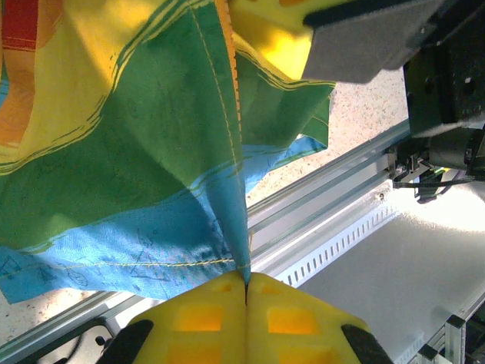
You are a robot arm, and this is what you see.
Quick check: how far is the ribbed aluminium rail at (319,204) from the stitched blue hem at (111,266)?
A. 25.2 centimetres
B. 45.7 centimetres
A
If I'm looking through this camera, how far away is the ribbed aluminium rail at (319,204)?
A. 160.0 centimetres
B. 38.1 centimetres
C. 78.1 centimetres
B
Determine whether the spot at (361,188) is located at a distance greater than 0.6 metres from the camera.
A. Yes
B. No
B
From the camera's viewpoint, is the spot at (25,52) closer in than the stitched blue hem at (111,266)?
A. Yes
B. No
A
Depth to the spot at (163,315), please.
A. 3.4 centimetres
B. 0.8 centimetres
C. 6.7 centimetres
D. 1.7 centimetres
C
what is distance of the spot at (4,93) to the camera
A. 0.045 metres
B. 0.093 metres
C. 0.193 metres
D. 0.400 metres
C
